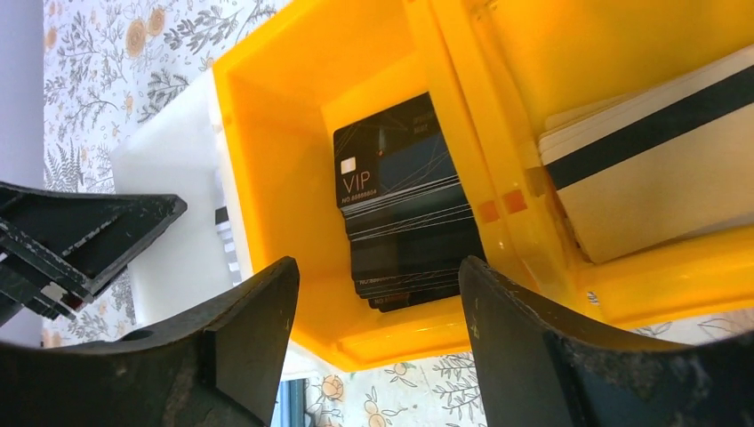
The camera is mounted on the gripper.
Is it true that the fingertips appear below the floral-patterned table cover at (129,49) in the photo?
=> Yes.
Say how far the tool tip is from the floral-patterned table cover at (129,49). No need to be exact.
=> 17in.
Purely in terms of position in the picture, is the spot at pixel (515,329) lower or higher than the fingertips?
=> Lower.
